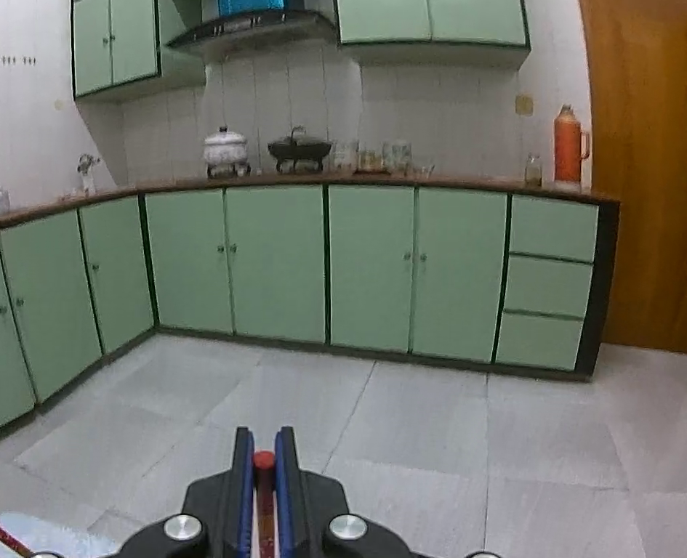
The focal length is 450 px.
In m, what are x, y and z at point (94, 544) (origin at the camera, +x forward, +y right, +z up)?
(0.340, -0.244, -0.268)

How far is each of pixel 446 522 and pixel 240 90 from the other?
2243mm

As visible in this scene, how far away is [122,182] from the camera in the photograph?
8.247ft

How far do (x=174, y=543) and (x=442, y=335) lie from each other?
1.814 metres

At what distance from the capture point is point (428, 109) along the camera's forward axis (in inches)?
81.70

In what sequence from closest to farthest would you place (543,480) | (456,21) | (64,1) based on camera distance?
(543,480) → (456,21) → (64,1)

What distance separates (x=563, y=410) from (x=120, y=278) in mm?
1983

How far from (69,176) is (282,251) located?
133.4cm

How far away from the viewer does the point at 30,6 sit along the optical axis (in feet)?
5.304

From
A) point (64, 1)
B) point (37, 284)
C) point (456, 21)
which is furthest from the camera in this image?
point (64, 1)

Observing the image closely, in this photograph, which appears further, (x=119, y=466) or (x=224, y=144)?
(x=224, y=144)

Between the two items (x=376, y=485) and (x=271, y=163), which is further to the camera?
(x=271, y=163)

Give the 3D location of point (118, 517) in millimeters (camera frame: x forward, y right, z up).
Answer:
(952, -584, -634)

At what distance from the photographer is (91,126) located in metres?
2.223

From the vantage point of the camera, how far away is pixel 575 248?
1569 millimetres

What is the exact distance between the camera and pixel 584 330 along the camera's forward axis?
5.366 ft

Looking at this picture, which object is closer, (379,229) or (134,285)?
(379,229)

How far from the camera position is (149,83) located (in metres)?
2.065

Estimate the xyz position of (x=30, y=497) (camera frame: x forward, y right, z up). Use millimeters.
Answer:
(951, -901, -631)

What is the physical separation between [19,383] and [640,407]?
245.6 centimetres

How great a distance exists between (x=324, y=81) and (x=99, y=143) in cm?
136.6

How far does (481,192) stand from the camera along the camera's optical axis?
1.617 meters

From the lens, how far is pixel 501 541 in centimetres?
93.9
